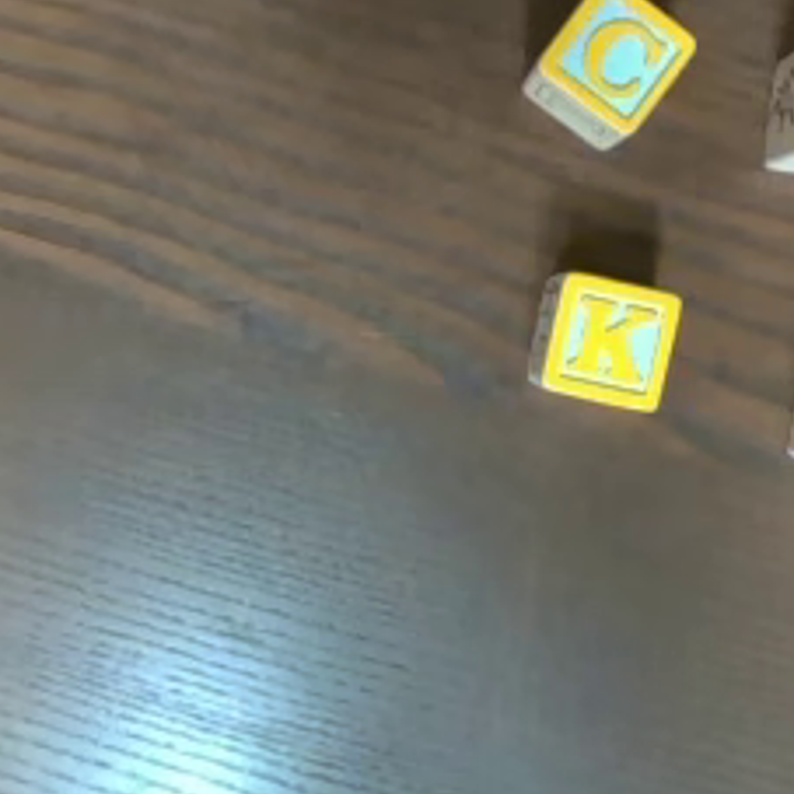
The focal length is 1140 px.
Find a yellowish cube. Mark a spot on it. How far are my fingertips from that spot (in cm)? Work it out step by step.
Where the fingertips would meet: at (357, 775), depth ≈ 9.5 cm
Yellowish cube: at (606, 337), depth ≈ 28.6 cm
Ahead = object depth - fingertip depth = 28.6 - 9.5 = 19.1 cm
Right of the fingertips ≈ 6.0 cm
Down from the fingertips ≈ -4.3 cm
Total distance = √(ahead² + right² + down²) = √(19.1² + 6.0² + (-4.3)²) = 20.5 cm
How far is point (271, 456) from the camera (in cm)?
31.8
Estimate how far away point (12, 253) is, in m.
0.315
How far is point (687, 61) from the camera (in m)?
0.312
